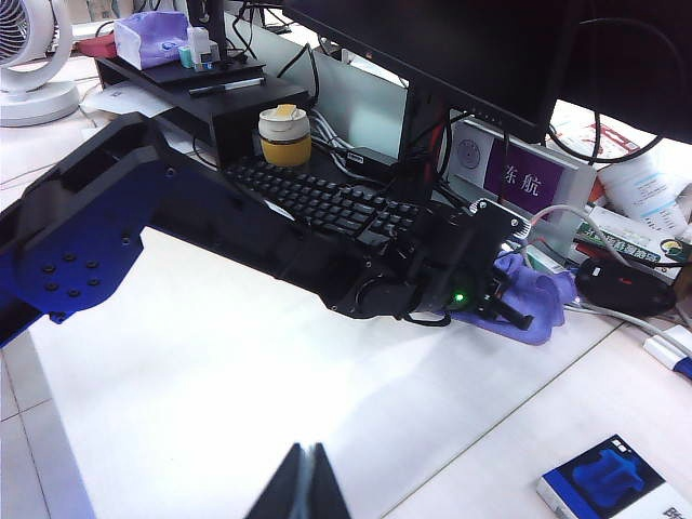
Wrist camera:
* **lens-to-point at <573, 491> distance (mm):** 420
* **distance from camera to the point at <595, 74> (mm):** 642
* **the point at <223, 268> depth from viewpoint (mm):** 684
